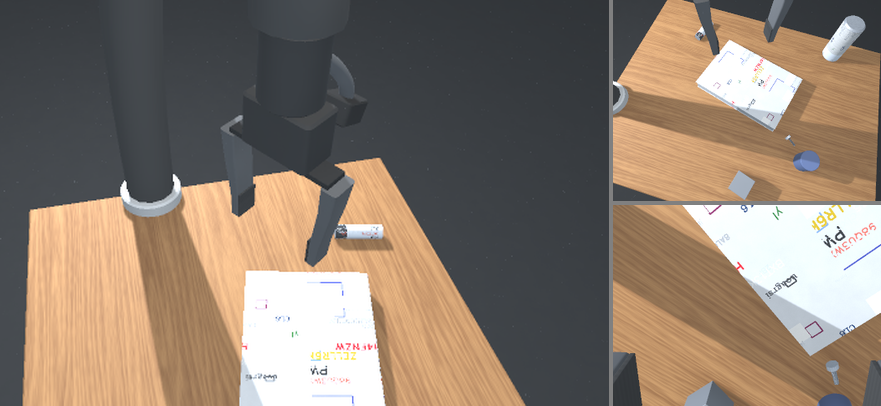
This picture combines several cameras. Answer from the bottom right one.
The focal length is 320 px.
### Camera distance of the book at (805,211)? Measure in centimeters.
28.2 cm

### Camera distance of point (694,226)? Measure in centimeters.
32.5 cm

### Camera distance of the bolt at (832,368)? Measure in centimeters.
36.6 cm

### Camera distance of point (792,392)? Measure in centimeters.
40.2 cm

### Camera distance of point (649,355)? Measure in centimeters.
39.6 cm

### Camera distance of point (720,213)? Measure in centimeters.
28.9 cm

